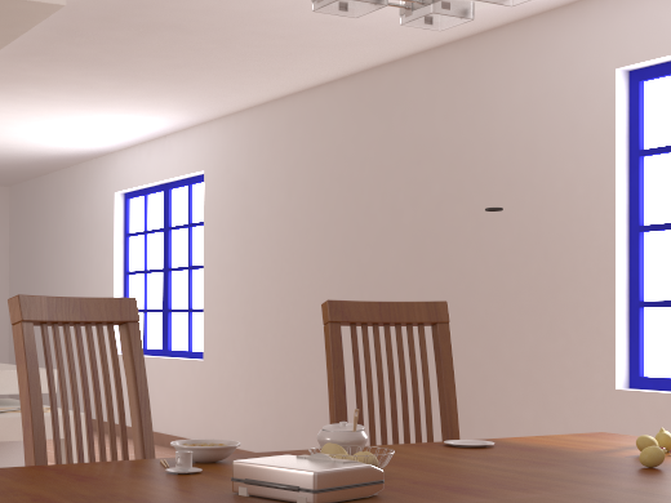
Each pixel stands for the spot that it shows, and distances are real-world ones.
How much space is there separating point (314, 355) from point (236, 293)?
1.09 metres

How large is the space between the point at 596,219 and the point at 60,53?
3.04 metres

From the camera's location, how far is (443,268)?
6.25 metres

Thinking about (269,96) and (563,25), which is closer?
(563,25)

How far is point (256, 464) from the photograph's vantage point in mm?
1734

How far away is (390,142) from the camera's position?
6.69 m

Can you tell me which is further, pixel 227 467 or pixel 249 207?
pixel 249 207

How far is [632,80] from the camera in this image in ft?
17.5

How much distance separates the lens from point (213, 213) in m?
8.46

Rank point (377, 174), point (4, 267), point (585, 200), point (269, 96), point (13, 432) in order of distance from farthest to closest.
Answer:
point (4, 267), point (269, 96), point (377, 174), point (585, 200), point (13, 432)

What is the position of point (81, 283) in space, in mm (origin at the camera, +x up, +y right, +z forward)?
(-294, -2389, 10629)

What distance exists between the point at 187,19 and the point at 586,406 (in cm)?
266

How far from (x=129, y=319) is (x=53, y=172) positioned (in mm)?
9203

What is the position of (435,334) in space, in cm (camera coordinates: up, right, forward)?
(-21, 25, 291)

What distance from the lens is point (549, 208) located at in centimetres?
562

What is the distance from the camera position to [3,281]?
40.8 ft

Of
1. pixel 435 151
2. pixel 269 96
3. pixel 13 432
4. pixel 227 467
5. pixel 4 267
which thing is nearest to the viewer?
pixel 227 467

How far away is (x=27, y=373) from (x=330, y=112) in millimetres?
5129

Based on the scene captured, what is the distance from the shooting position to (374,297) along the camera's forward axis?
22.2 feet

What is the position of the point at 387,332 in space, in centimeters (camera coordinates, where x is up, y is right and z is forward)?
(-20, 13, 286)

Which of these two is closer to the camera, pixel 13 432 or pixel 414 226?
pixel 13 432

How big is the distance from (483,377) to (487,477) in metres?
3.99

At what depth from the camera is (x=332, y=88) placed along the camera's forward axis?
23.6 feet
